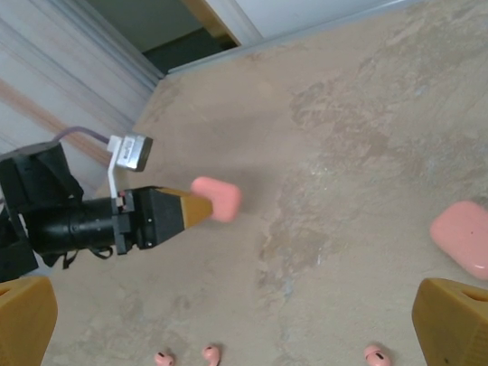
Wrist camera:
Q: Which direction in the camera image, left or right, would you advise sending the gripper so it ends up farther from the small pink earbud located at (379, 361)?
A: left
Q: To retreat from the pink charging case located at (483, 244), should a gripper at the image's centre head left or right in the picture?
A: left
